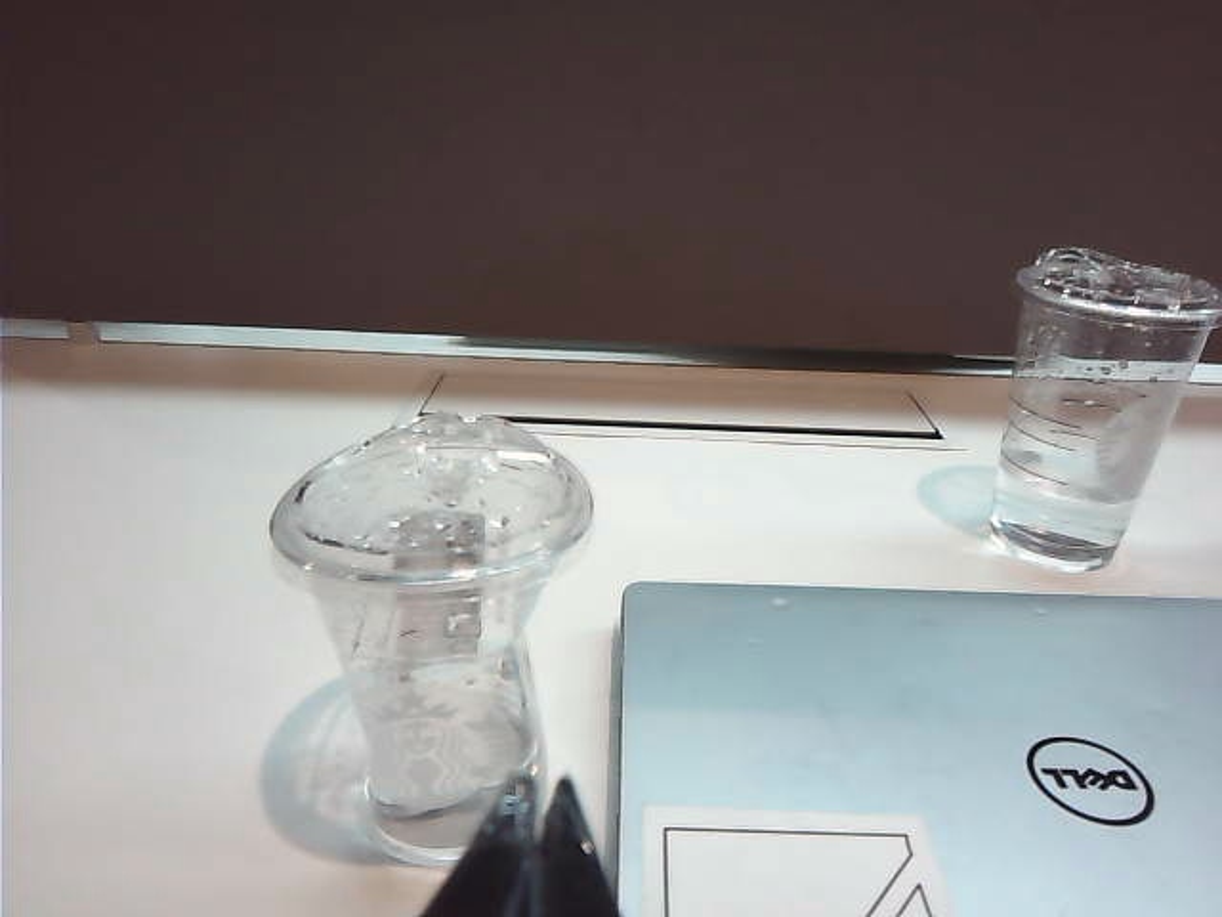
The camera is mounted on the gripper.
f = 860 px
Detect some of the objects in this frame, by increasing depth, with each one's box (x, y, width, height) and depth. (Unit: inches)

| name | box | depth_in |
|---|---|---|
| clear plastic cup | [271, 415, 321, 450] | 9.3 |
| silver laptop | [615, 583, 607, 334] | 12.2 |
| clear plastic cup | [991, 248, 231, 323] | 16.0 |

